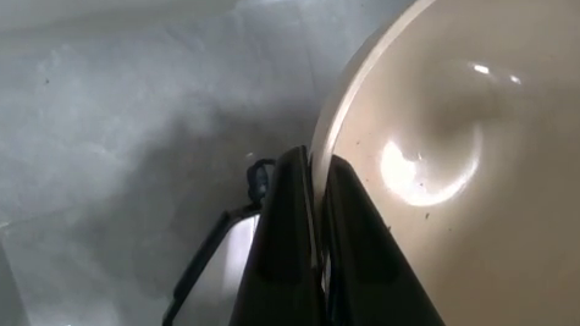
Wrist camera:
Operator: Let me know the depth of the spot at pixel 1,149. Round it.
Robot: It's roughly 0.60 meters from the lens.
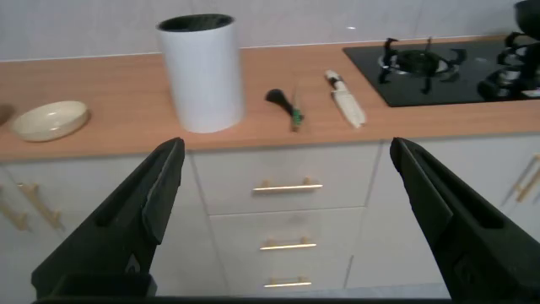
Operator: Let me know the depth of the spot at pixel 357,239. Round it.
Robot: It's roughly 0.74 meters from the lens.
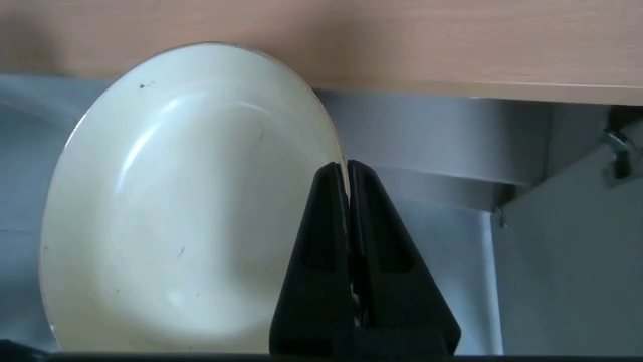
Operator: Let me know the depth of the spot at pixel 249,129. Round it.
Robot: It's roughly 0.17 meters from the lens.
